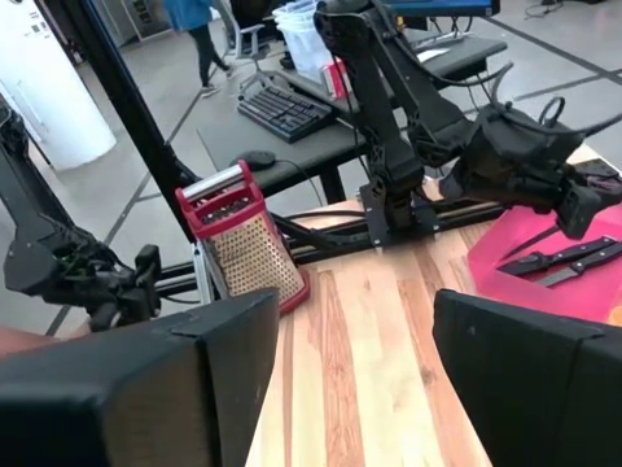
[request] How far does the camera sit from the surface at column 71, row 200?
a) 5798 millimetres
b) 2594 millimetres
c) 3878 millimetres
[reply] c) 3878 millimetres
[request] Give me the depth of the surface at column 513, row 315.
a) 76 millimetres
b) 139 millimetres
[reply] a) 76 millimetres
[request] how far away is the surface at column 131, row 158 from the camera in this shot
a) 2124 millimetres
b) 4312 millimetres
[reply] b) 4312 millimetres
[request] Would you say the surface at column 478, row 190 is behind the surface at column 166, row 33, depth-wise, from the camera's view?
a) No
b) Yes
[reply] a) No
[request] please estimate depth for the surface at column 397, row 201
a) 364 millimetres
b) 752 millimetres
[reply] b) 752 millimetres
